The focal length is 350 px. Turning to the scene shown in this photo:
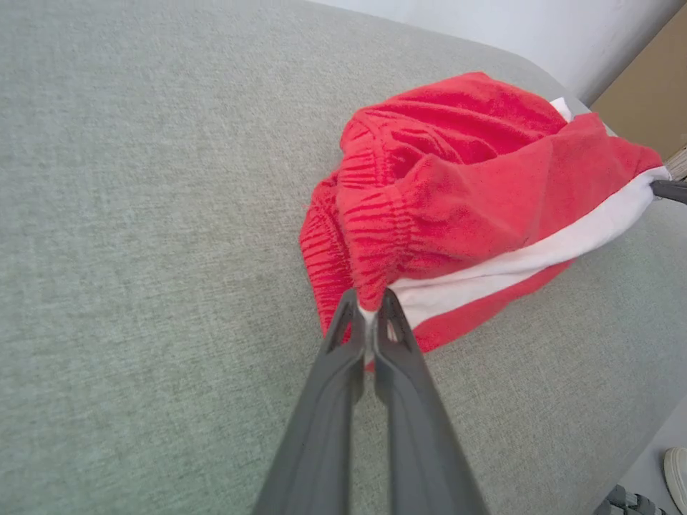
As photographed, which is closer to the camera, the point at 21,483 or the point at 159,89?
the point at 21,483

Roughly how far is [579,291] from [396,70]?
232 millimetres

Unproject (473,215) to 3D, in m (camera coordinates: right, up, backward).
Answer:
(0.045, 0.015, -0.118)

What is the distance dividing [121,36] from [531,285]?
0.269 meters

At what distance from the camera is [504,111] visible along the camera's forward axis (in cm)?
22.5

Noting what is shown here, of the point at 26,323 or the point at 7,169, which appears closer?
the point at 26,323

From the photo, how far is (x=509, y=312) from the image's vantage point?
183mm

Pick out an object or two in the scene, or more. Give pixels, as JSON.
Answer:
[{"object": "garment", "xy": [469, 187]}]

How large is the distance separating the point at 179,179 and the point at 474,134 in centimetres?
16.0

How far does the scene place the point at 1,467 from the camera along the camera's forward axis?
9.5 centimetres

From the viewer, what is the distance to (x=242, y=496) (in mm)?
110

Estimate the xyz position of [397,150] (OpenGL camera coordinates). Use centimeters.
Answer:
(2.0, 4.0, -13.2)

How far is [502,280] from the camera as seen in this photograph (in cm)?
16.2

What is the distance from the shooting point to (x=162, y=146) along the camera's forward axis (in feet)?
0.553

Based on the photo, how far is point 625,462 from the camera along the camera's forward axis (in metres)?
0.173

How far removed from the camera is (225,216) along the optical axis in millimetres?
158

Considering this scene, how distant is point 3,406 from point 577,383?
0.798 feet
